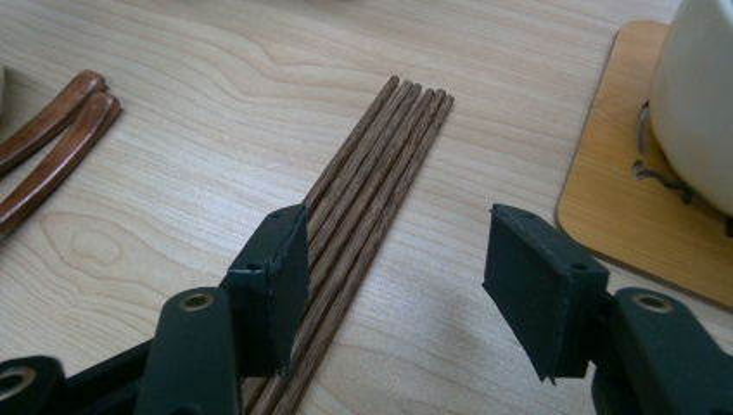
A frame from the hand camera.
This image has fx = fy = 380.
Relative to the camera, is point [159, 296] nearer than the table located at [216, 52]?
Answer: yes
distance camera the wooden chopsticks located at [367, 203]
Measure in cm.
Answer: The depth is 15.0 centimetres.
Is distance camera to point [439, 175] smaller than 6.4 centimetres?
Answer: no
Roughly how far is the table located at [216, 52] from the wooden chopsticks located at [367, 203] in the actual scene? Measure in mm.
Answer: The distance is about 126 millimetres.
